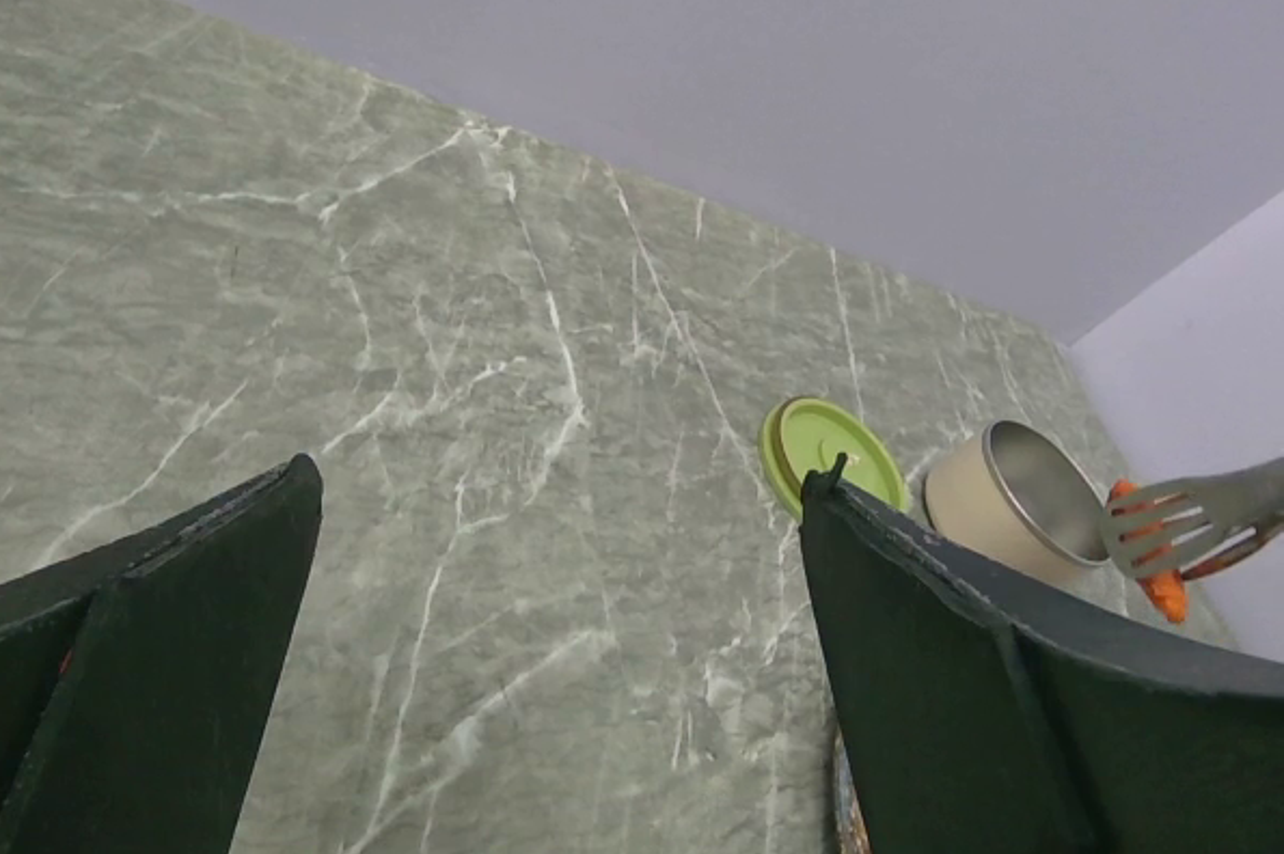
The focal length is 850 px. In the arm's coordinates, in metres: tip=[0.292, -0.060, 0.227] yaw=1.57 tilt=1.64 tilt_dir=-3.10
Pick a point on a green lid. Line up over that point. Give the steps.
Green lid: pixel (806, 432)
Going straight down, the gripper lands at: (266, 822)
Error right in the picture: about 0.277 m
Error up in the picture: about 0.283 m
Picture right, in the arm's axes = (cos(yaw), sin(yaw)) = (cos(1.57), sin(1.57)) = (0.001, 1.000)
Picture up, in the arm's axes = (-sin(yaw), cos(yaw)) = (-1.000, 0.001)
Move = error right * picture right + error up * picture up = 0.277 * (0.001, 1.000) + 0.283 * (-1.000, 0.001) = (-0.283, 0.277) m
Goal = tip + move = (0.292, -0.060) + (-0.283, 0.277) = (0.009, 0.217) m
Length of the move = sqrt((-0.283)^2 + 0.277^2) = 0.396 m
Lined up before the move (within 0.02 m)? 0.396 >= 0.02, so no
